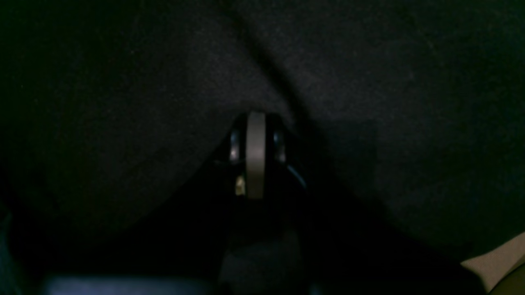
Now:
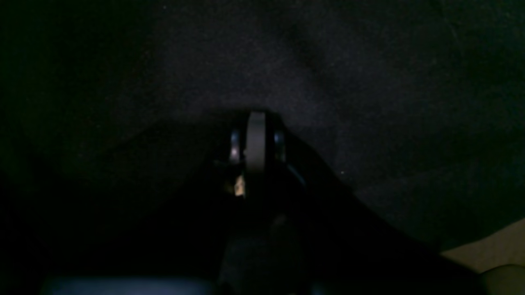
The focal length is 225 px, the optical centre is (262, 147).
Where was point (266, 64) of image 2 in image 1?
[224, 74]
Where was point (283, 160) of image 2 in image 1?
on the gripper
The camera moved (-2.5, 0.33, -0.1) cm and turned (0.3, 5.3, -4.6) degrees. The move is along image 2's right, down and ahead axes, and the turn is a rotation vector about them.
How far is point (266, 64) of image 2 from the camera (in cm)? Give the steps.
Same point in image 1: (224, 74)
Lens distortion: small
Corrected for the turn = (224, 74) rotated by (-0.3, -5.3, 4.6) degrees = (208, 70)
Parallax in x = 208 - 266 = -58 px
Pixels from centre = 208 - 262 = -54 px
Depth = (focal length * move right - pixels from centre * move ahead) / parallax = (225 * (-2.5) - (-54) * (-0.1)) / (-58) = (-562.5 - 5.4) / (-58) = -567.9 / (-58) = 9.8 cm
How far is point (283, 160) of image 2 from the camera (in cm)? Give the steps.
Same point in image 1: it moves with the camera, so can't triangulate
Depth ≈ 8.1 cm
